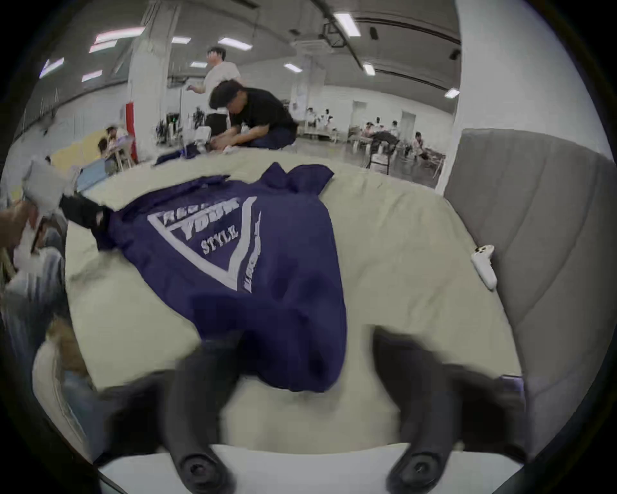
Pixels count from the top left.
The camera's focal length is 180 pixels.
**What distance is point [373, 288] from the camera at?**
24.6 centimetres

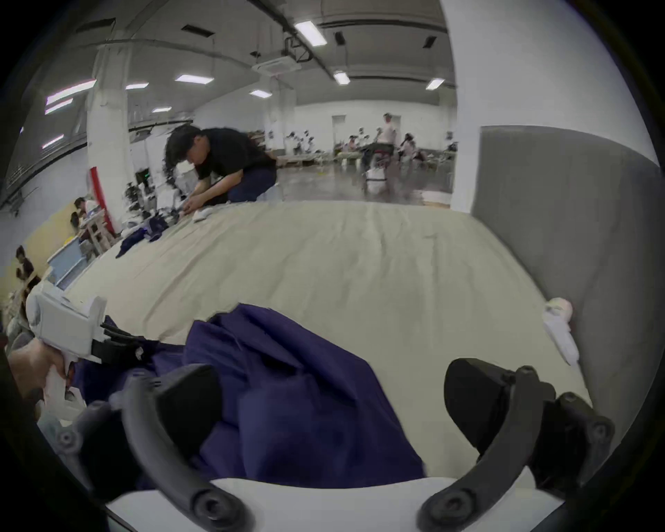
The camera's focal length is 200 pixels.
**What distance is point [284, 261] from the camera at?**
43.7 centimetres

